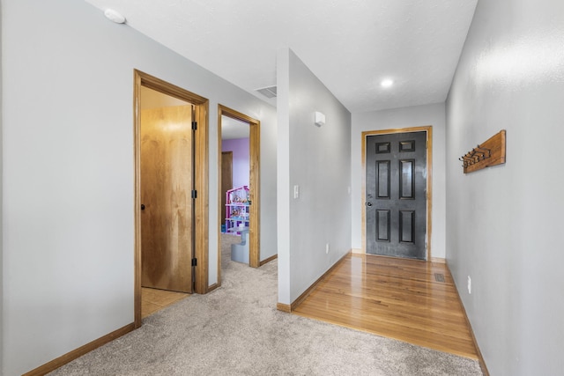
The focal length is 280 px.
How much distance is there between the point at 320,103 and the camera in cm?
329

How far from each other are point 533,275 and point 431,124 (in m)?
3.72

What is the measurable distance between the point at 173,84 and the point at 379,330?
276 centimetres

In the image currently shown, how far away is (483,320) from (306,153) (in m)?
1.95

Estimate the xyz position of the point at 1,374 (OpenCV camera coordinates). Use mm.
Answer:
(-1513, 1007, 1485)

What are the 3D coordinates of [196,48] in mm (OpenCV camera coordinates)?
(-779, -1263, 2498)

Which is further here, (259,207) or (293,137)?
(259,207)

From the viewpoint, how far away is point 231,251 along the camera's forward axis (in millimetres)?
4543

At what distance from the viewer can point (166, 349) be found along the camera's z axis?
6.41 feet

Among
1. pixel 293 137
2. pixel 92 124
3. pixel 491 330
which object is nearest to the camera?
pixel 491 330

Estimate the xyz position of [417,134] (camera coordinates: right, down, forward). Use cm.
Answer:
(210, -83, 428)

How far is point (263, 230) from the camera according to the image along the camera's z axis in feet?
13.2

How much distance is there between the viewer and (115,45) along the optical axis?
6.72 ft

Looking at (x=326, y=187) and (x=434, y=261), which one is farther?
(x=434, y=261)

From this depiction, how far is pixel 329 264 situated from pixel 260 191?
4.51 feet

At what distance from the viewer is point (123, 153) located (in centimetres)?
212

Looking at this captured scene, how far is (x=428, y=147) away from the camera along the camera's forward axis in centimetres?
420

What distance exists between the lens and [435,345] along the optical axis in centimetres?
199

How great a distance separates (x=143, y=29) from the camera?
86.0 inches

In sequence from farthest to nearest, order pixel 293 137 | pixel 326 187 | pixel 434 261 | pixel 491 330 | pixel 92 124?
pixel 434 261, pixel 326 187, pixel 293 137, pixel 92 124, pixel 491 330

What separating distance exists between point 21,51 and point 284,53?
71.3 inches

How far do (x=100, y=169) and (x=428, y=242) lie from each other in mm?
4322

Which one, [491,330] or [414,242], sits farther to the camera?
[414,242]
